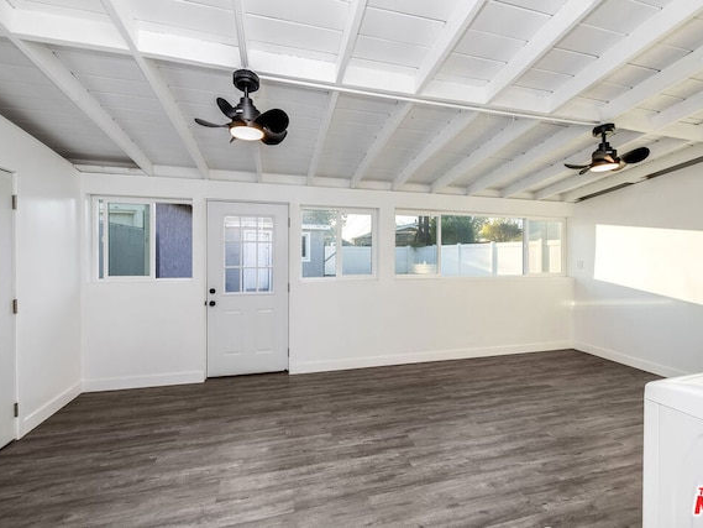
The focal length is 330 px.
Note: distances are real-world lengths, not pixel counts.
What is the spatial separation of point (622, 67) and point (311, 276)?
3447 mm

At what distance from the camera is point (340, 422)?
282cm

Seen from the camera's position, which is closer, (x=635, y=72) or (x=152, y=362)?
(x=635, y=72)

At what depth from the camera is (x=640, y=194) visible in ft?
13.6

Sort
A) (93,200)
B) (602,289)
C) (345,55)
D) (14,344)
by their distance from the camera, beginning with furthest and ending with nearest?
(602,289)
(93,200)
(14,344)
(345,55)

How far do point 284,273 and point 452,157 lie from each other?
243 cm

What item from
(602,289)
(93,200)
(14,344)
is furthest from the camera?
(602,289)

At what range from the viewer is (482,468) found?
2.18 m

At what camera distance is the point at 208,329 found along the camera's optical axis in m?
3.88

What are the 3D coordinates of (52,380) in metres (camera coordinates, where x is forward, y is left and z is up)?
(3.00, 2.70, -1.05)

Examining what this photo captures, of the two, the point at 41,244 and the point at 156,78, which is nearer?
the point at 156,78

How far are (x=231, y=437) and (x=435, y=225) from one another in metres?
3.53

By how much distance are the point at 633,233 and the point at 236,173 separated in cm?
513

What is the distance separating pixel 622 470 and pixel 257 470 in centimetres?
242

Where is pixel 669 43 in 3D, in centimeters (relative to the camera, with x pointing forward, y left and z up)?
(201, -199, 138)

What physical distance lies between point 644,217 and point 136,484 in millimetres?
5838

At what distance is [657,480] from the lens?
100 centimetres

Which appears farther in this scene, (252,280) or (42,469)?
(252,280)

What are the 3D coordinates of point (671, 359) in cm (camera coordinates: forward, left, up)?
(382, -381, -113)

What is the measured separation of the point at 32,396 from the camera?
274cm

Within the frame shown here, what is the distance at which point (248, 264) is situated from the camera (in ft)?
13.3

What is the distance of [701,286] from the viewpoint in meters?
3.57

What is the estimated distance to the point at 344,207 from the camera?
166 inches
